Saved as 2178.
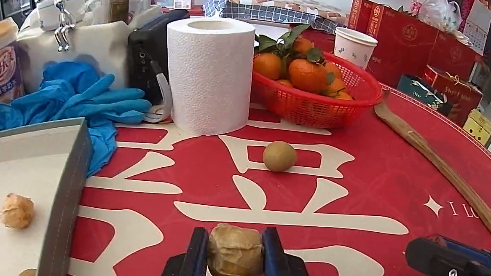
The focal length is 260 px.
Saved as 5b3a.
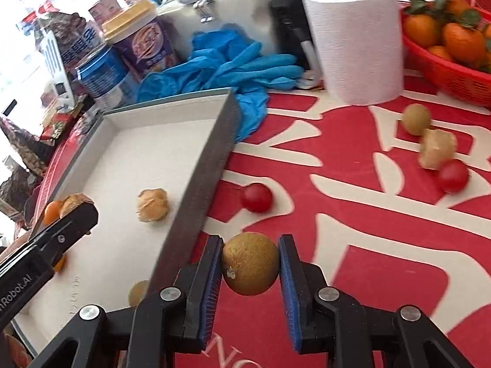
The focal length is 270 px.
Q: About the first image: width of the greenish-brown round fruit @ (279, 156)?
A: Roughly 28 mm.
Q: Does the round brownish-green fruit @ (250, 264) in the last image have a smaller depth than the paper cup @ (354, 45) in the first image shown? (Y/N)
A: Y.
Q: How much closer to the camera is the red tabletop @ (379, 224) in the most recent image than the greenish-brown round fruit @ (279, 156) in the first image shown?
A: 45 mm.
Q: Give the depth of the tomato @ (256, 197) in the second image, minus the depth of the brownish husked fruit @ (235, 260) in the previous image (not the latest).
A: 79 mm.
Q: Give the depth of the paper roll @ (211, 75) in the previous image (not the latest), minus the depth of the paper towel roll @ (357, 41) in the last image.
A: 29 mm.
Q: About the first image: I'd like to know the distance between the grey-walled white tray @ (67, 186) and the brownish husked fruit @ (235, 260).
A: Roughly 124 mm.
